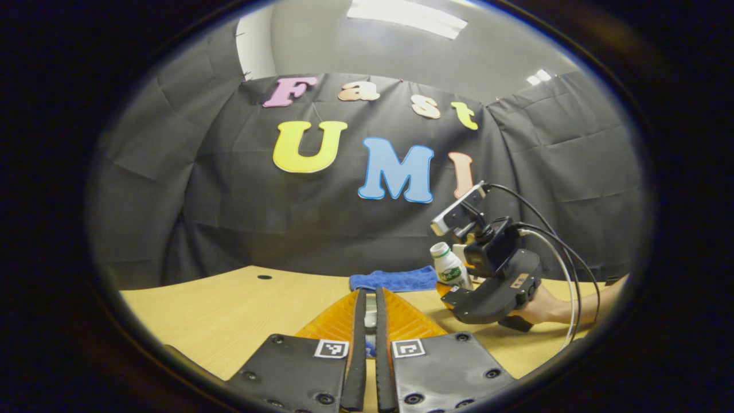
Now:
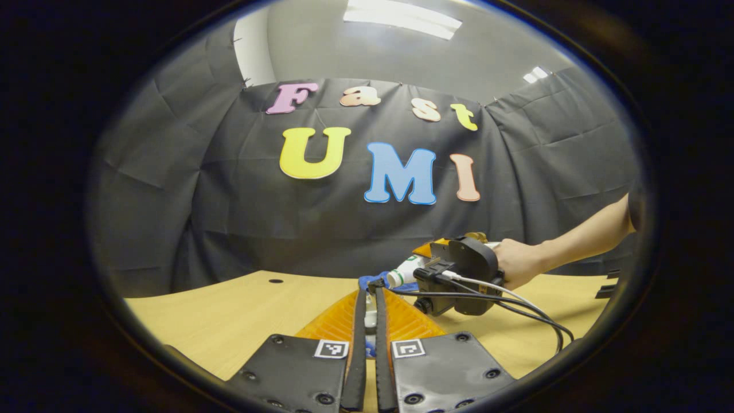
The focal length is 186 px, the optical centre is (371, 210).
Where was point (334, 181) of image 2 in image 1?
[328, 176]
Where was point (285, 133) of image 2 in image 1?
[281, 126]
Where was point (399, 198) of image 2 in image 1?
[394, 195]
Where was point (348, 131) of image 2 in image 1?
[345, 125]
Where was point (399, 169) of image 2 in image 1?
[395, 165]
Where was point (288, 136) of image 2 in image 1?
[283, 129]
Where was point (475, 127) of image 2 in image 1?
[475, 126]
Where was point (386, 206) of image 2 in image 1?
[381, 203]
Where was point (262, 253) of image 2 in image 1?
[253, 248]
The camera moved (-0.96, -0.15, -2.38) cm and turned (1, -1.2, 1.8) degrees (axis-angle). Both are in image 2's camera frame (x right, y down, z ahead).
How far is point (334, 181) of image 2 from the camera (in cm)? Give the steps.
In image 1: (328, 176)
Lens distortion: small
Corrected for the turn = (328, 176) rotated by (-1, 1.2, -1.8) degrees = (331, 181)
Shift in x = 331 - 334 = -3 px, too small to triangulate
Depth: about 79.2 cm
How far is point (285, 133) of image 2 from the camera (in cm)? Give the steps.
In image 1: (281, 126)
Lens distortion: too large to triangulate
Depth: about 79.2 cm
